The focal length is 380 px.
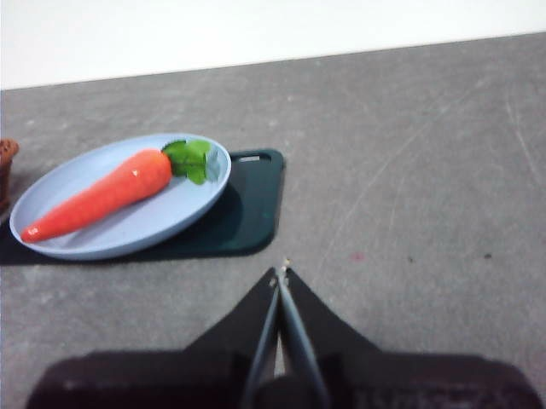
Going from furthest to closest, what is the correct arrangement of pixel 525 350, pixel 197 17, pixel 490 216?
pixel 197 17 > pixel 490 216 > pixel 525 350

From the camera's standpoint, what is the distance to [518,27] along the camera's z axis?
26.17 inches

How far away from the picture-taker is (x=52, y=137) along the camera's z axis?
0.562 m

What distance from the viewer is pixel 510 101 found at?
1.517 ft

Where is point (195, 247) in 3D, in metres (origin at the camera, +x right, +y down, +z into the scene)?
(-0.069, 0.036, 0.316)

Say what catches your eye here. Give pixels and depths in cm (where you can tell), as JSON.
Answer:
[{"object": "blue plate", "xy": [146, 225]}, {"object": "black tray", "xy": [248, 214], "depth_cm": 34.3}, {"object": "orange-red carrot", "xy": [98, 196], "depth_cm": 32.8}]

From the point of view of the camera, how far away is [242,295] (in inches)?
10.87

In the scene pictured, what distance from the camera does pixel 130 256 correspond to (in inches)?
12.78

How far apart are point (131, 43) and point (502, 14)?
66.0 centimetres

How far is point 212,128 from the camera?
20.37 inches

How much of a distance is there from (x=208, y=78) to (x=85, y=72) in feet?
0.897

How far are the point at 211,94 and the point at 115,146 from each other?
23.6 cm

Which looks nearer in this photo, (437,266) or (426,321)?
(426,321)

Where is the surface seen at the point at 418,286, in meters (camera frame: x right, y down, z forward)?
(0.094, 0.056, 0.261)

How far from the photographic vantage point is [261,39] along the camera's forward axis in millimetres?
705

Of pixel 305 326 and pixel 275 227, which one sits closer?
pixel 305 326

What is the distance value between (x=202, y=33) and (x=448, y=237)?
1.953 feet

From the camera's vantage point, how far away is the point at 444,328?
23.3 cm
